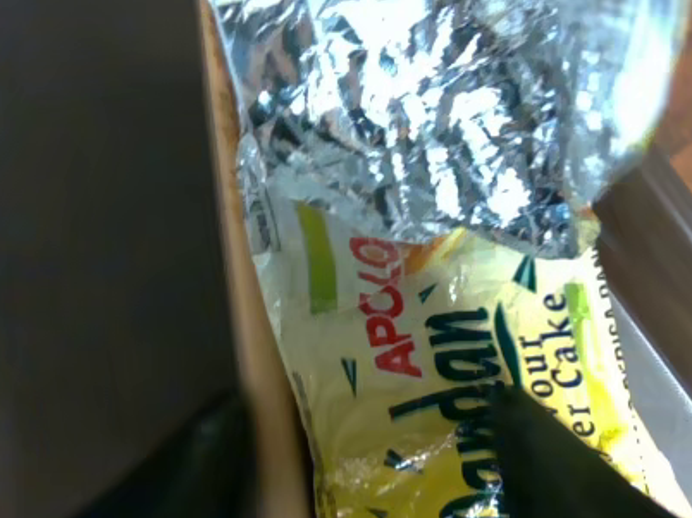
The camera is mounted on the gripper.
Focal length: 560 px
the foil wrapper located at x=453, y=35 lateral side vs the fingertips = Right
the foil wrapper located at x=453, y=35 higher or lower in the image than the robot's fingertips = Higher
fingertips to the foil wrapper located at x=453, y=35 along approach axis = 0.006 m
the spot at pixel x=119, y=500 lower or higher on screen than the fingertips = Lower
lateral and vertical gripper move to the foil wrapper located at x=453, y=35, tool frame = Right 0.012 m, up 0.061 m
